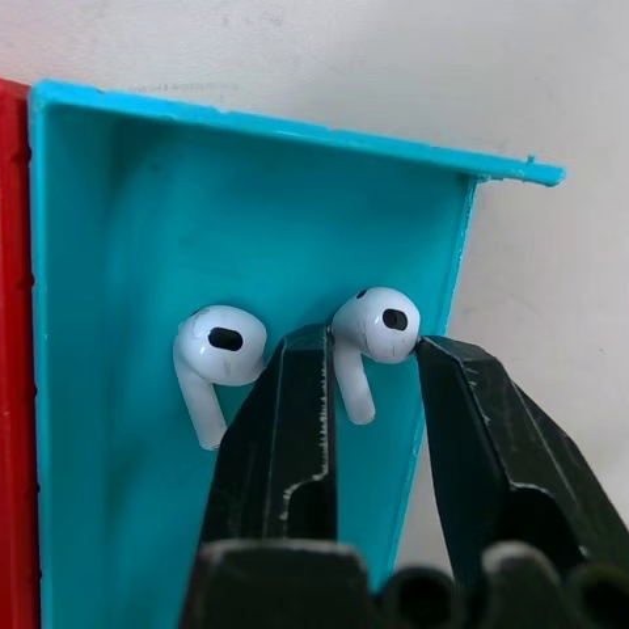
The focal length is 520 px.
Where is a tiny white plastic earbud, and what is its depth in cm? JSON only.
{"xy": [376, 324], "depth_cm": 9.5}
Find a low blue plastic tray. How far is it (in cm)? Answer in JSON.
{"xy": [172, 209], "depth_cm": 9.8}
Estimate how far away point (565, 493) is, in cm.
6.2
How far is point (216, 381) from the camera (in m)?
0.100
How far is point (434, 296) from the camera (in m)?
0.121
